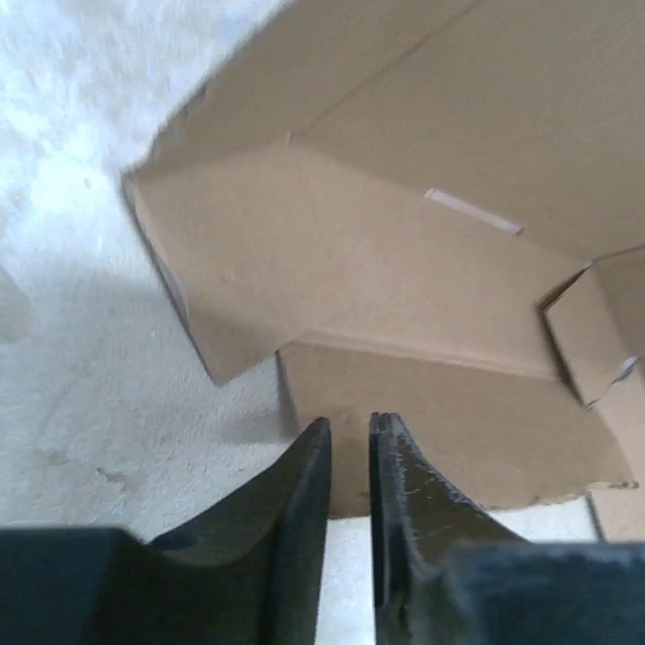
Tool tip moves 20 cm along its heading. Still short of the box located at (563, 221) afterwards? No.
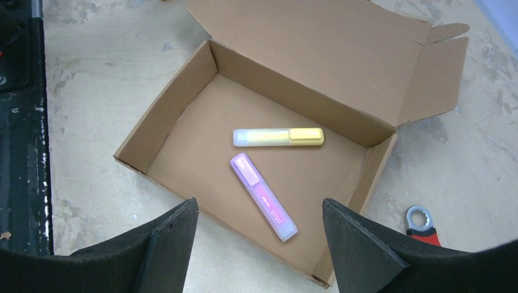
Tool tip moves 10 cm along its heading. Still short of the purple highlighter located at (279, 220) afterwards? No.
